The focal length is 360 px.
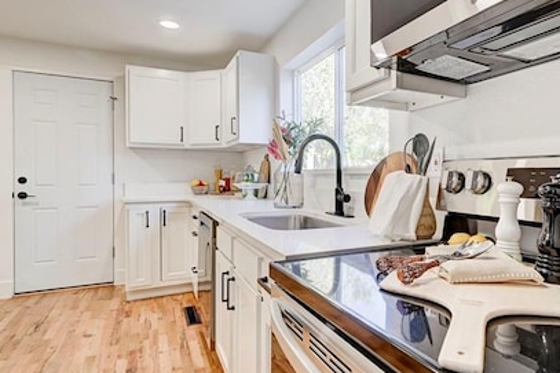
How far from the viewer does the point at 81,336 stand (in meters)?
2.78

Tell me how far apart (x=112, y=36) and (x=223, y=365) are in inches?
118

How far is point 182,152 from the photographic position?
4277 mm

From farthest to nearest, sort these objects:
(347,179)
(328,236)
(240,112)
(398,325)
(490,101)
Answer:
(240,112) → (347,179) → (328,236) → (490,101) → (398,325)

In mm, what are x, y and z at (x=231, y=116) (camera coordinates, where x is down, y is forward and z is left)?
(-648, 3446, 410)

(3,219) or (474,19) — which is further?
(3,219)

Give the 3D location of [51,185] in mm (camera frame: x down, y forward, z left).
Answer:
(-12, 3903, 2150)

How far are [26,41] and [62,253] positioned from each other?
2.02 m

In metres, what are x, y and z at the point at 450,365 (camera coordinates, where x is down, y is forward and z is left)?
(0.20, 0.37, -0.19)

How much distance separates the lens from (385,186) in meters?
1.18

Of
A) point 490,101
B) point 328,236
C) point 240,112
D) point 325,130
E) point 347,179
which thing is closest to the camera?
point 490,101

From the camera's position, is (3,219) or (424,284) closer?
(424,284)

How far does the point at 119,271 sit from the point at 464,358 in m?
4.14

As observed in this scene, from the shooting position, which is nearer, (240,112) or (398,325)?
(398,325)

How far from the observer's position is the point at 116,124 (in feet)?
13.3

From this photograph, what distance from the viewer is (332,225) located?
1.78 meters

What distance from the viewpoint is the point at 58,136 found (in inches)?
154

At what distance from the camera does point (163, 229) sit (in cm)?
354

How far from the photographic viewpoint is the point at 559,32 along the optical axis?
70 cm

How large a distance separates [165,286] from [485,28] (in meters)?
3.48

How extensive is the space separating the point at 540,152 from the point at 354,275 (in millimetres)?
615

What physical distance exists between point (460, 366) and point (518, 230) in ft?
1.79

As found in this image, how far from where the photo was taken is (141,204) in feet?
11.4
